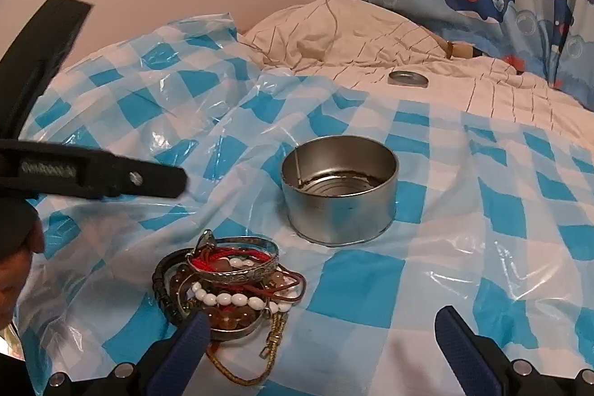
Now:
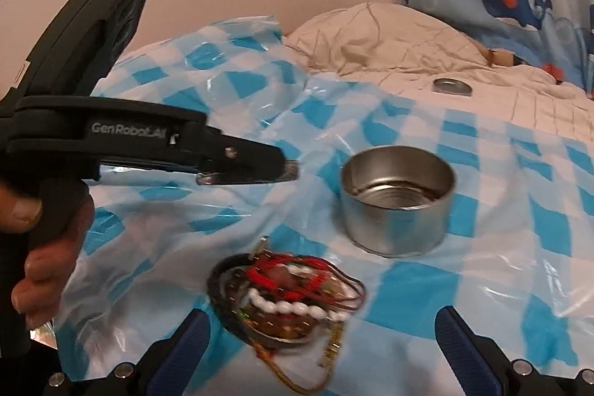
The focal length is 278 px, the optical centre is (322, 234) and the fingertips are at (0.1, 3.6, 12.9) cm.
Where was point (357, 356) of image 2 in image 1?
[300, 346]
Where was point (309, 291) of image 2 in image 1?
[250, 283]
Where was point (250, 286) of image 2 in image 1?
[194, 280]
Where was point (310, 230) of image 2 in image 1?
[255, 223]
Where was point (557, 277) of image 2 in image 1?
[511, 260]
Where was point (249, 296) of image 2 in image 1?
[192, 290]
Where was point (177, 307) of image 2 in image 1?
[128, 305]
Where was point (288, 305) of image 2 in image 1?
[228, 297]
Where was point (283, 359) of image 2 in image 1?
[225, 351]
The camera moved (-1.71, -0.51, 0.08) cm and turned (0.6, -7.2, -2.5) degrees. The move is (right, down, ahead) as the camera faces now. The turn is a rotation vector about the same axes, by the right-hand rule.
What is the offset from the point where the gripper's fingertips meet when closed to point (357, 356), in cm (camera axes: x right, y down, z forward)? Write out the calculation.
Same point in image 1: (300, 346)
Lens distortion: too large to triangulate
Depth ≈ 14.7 cm
Right of the camera ≈ 2.0 cm
Down from the camera ≈ 6.9 cm
From the fingertips = (right, down, depth) - fingertips = (2.0, 6.9, 14.7) - (0.1, 3.6, 12.9) = (1.9, 3.3, 1.8) cm
Would the fingertips close on that exact spot? no
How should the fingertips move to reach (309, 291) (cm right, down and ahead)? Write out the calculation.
Same point in image 1: (250, 283)
Lens distortion: too large to triangulate
Depth ≈ 16.8 cm
Right of the camera = (x - centre x) × depth / focal length = (309 - 322) × 16.8 / 278 = -0.8 cm
Down from the camera = (y - centre y) × depth / focal length = (291 - 234) × 16.8 / 278 = 3.4 cm
From the fingertips = (right, down, depth) - fingertips = (-0.8, 3.4, 16.8) - (0.1, 3.6, 12.9) = (-0.9, -0.2, 3.9) cm
Would the fingertips close on that exact spot? no
